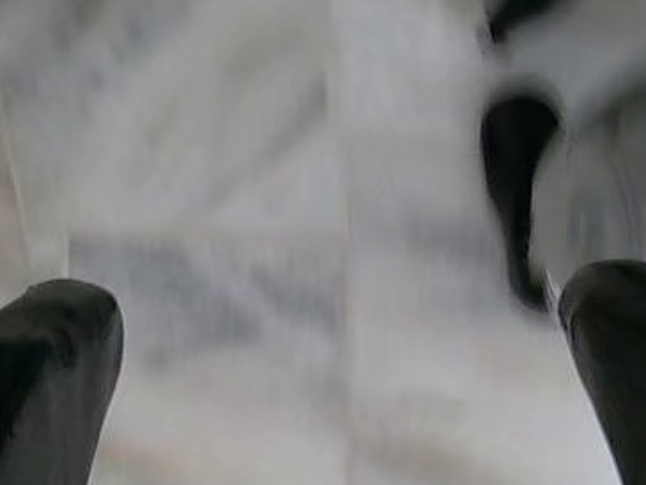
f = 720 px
How far off is the marble floor at (x=211, y=199) from whoever took this picture? No need to be exact. Tell me briefly.
From the lens, the marble floor at (x=211, y=199) is about 66 cm away.
How far off is the spot at pixel (x=492, y=202) from whoever took this picture? No need to be exact. Tell me briefly.
From the lens, the spot at pixel (x=492, y=202) is about 62 cm away.
How far off is the spot at pixel (x=310, y=457) from whoever took this picture? No need to be exact. Tell me briefly.
From the lens, the spot at pixel (x=310, y=457) is about 67 cm away.
How far off is the spot at pixel (x=310, y=324) from whoever took this picture? No need to be exact. Tell me briefly.
From the lens, the spot at pixel (x=310, y=324) is about 66 cm away.
How far off is the spot at pixel (x=245, y=369) from whoever took this picture? No need to be exact. Tell me briefly.
From the lens, the spot at pixel (x=245, y=369) is about 67 cm away.
